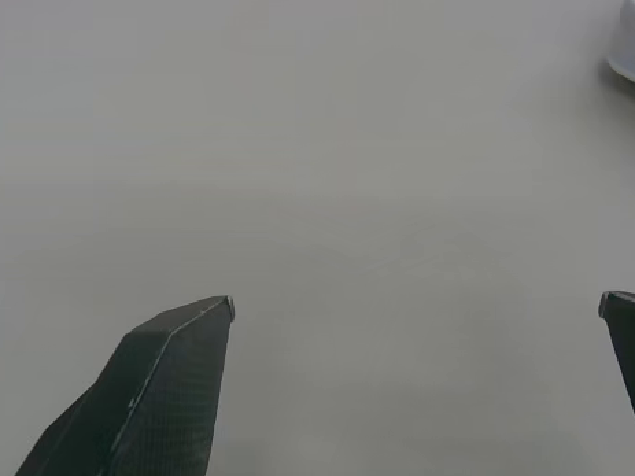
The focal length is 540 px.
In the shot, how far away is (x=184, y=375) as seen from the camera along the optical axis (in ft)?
0.25

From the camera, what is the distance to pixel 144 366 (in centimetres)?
6.7

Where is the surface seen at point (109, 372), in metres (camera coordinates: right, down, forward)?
(-0.026, 0.017, 0.067)

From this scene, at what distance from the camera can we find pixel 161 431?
0.07 metres

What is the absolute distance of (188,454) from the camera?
2.94 inches

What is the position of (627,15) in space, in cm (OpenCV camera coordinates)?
(10.0, -7.2, 17.0)

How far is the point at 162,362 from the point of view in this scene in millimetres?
69

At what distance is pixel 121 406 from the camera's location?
0.06m

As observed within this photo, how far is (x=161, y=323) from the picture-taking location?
79 mm

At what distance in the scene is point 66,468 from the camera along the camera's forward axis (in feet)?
0.18

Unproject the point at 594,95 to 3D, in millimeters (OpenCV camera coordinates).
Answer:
(98, -51, 187)

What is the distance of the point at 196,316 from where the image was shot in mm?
84
